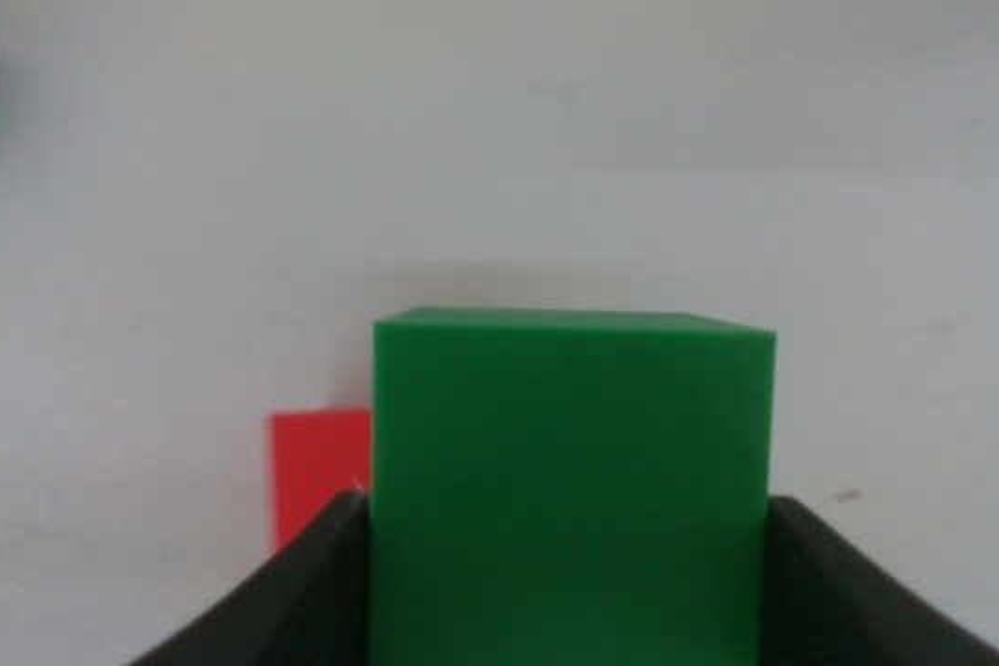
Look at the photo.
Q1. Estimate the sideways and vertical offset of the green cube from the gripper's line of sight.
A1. Just 1 mm right and 22 mm up.

